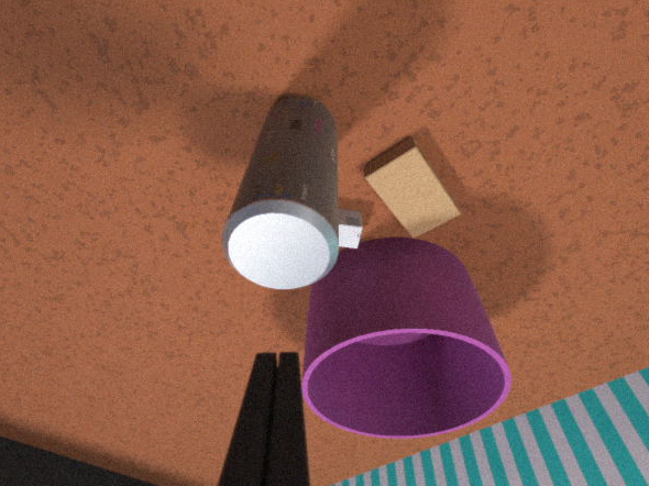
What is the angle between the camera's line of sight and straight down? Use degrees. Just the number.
40
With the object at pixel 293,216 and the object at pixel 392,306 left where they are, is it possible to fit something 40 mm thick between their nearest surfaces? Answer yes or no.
Yes
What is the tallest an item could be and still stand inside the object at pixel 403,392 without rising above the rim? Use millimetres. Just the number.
95
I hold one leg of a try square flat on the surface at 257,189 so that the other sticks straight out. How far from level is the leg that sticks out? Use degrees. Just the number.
0
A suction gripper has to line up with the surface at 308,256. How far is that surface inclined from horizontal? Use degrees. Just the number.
0
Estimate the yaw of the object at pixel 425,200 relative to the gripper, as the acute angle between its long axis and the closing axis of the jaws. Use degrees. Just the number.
53
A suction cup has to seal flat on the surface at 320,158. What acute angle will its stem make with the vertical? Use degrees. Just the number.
90
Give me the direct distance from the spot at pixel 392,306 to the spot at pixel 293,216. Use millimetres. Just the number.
145
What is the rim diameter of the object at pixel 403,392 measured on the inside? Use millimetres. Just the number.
152
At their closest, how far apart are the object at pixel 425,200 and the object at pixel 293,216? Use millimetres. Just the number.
29
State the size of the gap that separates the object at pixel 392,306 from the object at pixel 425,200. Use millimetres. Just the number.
12
